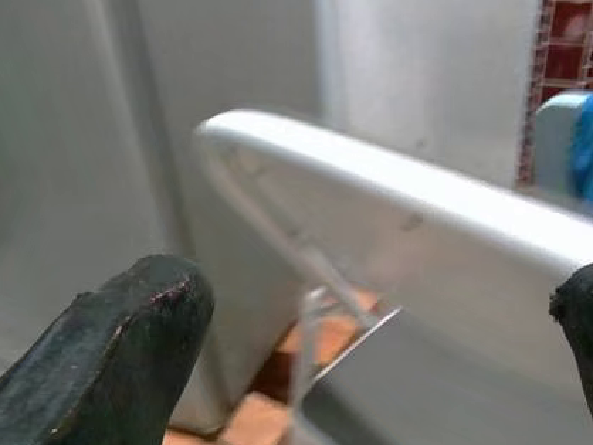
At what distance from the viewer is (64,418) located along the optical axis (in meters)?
0.061

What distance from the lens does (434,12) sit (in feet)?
2.580

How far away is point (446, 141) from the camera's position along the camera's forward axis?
86.5 centimetres

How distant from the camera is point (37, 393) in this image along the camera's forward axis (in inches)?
2.46

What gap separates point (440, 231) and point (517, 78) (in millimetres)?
599

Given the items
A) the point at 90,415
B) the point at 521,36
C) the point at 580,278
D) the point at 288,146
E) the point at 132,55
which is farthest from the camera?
the point at 521,36

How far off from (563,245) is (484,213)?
3.3 cm

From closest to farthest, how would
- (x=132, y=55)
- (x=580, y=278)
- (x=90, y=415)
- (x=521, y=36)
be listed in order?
(x=90, y=415), (x=580, y=278), (x=132, y=55), (x=521, y=36)

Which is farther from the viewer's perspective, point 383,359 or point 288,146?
point 383,359

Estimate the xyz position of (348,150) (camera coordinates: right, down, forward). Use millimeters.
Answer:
(25, -34, 275)

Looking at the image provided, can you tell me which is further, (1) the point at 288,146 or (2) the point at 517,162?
(2) the point at 517,162

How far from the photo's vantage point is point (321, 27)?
0.872m

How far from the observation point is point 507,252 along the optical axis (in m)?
0.220

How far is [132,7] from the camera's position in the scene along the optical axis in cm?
51.8

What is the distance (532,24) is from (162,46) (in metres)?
0.453

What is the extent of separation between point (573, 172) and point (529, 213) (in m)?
0.435

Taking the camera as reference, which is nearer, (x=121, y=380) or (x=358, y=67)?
(x=121, y=380)

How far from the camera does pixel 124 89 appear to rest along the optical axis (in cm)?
53.4

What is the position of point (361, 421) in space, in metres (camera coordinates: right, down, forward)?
(0.063, 0.192, 0.546)

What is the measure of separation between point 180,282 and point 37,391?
0.098 feet

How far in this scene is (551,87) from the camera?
72.5 cm

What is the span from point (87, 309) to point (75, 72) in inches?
20.32

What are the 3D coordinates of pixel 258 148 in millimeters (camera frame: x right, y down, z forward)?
(-20, -41, 323)
